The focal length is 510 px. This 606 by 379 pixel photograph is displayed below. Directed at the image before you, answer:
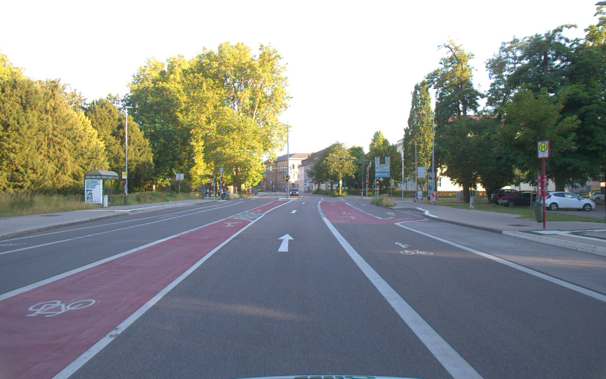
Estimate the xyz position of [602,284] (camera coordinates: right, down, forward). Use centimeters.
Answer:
(482, 153, 836)

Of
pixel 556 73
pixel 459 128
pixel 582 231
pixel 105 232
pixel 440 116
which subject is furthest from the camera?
pixel 440 116

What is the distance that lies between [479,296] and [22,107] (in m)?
71.9

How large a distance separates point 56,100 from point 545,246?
7264 cm

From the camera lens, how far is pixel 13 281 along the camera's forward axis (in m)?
8.24

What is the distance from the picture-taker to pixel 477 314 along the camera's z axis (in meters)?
6.17

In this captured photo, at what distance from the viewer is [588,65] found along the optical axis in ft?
140

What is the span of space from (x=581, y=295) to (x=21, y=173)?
69700mm

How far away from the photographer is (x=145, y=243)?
14.5 metres

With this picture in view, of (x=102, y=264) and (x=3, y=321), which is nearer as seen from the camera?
(x=3, y=321)

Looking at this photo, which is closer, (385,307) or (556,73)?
(385,307)

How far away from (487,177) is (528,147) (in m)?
36.6

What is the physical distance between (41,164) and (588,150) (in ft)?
196

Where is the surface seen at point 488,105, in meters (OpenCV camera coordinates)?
(21.32, -9.06, 60.14)

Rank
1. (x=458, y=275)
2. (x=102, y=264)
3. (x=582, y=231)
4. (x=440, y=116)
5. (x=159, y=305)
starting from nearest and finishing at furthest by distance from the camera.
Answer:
1. (x=159, y=305)
2. (x=458, y=275)
3. (x=102, y=264)
4. (x=582, y=231)
5. (x=440, y=116)

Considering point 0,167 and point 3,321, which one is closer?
point 3,321

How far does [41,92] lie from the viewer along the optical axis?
6991cm

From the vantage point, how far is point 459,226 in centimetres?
2163

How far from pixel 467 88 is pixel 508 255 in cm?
4758

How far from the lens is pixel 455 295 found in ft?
24.1

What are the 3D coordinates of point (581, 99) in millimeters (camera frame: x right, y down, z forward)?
(21219, -6436, 39477)

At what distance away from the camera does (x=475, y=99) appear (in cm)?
5648

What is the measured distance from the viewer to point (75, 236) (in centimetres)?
1740
